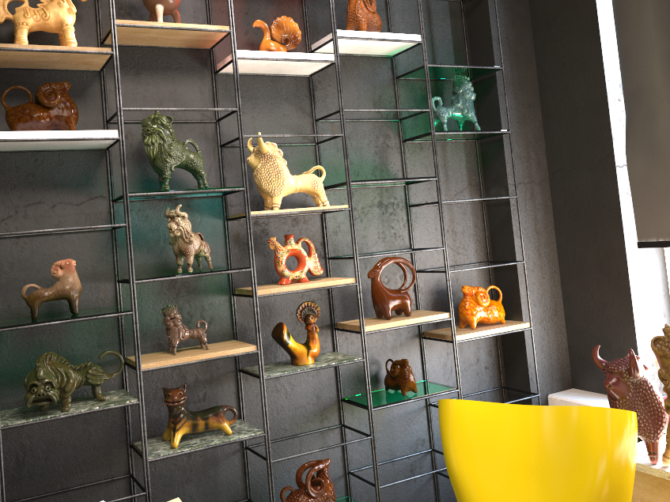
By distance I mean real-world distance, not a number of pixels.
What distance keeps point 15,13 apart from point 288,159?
1.32 meters

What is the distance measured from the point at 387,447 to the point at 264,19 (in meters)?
2.16

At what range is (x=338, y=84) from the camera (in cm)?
312

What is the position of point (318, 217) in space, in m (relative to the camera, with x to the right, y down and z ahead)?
(-0.08, -0.16, 3.37)

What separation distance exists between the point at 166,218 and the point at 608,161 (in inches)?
85.4

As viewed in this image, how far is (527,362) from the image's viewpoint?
374 cm

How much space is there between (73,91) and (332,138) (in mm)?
1153

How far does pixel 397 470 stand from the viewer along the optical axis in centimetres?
355

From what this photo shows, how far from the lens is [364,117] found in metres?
3.50

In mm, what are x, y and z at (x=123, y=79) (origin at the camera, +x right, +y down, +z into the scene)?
(-909, -735, 2921)

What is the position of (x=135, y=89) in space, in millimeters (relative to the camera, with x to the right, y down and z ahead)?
(-861, -695, 2947)

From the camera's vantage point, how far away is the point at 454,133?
344cm

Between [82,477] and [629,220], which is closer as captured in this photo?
[82,477]

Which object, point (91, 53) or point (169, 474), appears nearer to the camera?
point (91, 53)

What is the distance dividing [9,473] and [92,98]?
1508 mm

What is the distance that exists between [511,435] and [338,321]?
1169 mm

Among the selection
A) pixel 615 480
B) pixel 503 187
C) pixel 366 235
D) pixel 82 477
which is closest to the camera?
pixel 615 480

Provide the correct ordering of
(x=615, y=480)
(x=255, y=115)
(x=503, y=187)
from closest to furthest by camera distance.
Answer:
(x=615, y=480) < (x=255, y=115) < (x=503, y=187)

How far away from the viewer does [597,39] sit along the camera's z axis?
347 centimetres

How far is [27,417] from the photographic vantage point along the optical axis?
2.54 meters

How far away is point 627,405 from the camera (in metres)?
2.75

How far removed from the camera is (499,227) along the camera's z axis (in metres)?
3.80

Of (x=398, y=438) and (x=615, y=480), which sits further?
(x=398, y=438)
